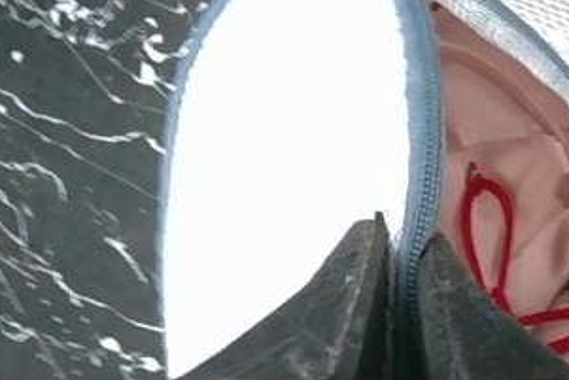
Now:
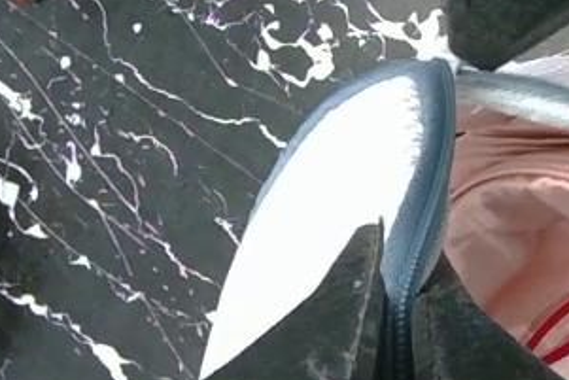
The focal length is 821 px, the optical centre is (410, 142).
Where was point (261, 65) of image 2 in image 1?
[146, 78]
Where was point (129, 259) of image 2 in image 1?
[18, 295]
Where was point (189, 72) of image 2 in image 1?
[73, 94]
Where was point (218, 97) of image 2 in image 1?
[103, 115]
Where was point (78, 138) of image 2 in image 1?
out of view
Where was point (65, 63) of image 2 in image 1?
out of view
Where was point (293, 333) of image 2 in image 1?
on the gripper
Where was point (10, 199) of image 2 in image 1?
out of view
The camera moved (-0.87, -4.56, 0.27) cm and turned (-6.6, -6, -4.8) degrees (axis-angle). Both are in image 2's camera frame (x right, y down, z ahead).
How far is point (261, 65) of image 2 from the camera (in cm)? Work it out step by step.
Match in image 1: (146, 78)
Lens distortion: small
Without the rotation = (146, 78) rotated by (6.6, 6, 4.8) degrees = (245, -34)
Disparity in y = -34 - 65 = -99 px
Pixels from centre = -34 - 142 = -176 px
Depth = (focal length * move down - pixels from centre * move ahead) / disparity = (821 * (-4.56) - (-176) * 0.27) / (-99) = (-3743.76 - (-47.52)) / (-99) = -3696.24 / (-99) = 37.3 cm
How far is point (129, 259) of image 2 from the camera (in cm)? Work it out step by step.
Match in image 1: (18, 295)
Lens distortion: small
Without the rotation = (18, 295) rotated by (6.6, 6, 4.8) degrees = (116, 167)
Disparity in y = 167 - 259 = -92 px
Pixels from centre = 167 - 142 = 25 px
Depth = (focal length * move down - pixels from centre * move ahead) / disparity = (821 * (-4.56) - 25 * 0.27) / (-92) = (-3743.76 - 6.75) / (-92) = -3750.51 / (-92) = 40.8 cm
